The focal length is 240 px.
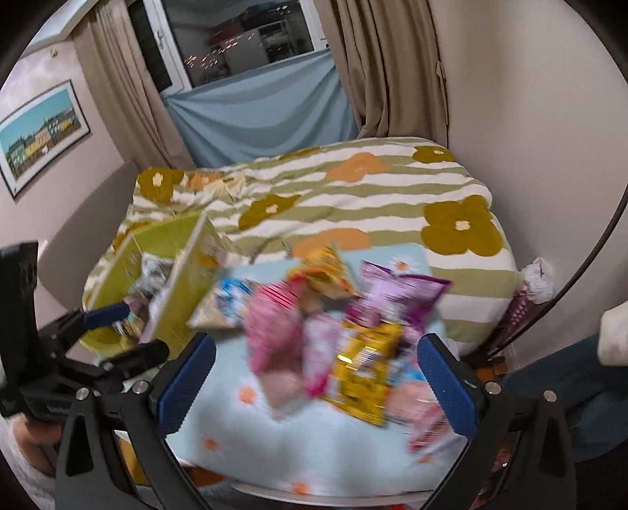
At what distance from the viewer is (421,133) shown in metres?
1.174

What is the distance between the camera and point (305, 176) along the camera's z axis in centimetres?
102.8

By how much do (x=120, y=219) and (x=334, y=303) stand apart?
1.527 metres

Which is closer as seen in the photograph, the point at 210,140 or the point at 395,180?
the point at 395,180

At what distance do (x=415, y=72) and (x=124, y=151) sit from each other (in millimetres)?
1964

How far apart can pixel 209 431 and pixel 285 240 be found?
1.997 ft

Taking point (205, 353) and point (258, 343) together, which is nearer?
point (205, 353)

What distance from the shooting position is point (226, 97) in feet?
3.918

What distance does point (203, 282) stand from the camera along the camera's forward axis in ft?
1.311

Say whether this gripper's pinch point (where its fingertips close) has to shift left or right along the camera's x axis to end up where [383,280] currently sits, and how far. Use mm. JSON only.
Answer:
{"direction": "right", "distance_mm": 82}

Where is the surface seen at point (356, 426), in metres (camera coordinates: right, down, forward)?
(0.051, 0.192, 0.243)

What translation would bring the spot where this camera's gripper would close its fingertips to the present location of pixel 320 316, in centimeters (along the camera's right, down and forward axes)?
(0.7, 2.8, 18.3)

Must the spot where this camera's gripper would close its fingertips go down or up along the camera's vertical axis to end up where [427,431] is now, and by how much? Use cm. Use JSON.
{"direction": "down", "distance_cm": 12.6}

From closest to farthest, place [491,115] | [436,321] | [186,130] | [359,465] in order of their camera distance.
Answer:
1. [359,465]
2. [436,321]
3. [491,115]
4. [186,130]

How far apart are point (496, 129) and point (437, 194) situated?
1.432 feet

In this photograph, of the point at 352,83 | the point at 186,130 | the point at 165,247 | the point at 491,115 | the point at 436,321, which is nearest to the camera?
the point at 436,321

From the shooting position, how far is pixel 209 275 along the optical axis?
1.371 feet

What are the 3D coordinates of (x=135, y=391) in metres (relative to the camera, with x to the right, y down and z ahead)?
(-0.062, 0.043, 0.058)

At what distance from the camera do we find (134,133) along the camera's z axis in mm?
1110

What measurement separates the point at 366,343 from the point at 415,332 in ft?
0.214

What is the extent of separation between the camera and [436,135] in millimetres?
1137

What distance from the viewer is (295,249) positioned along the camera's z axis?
73.6cm

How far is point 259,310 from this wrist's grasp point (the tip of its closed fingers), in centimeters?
14.2

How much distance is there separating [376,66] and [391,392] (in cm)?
132.4

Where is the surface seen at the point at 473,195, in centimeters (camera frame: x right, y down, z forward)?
(53.0, -24.1, 64.9)

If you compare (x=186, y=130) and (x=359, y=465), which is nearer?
(x=359, y=465)

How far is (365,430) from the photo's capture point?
0.237m
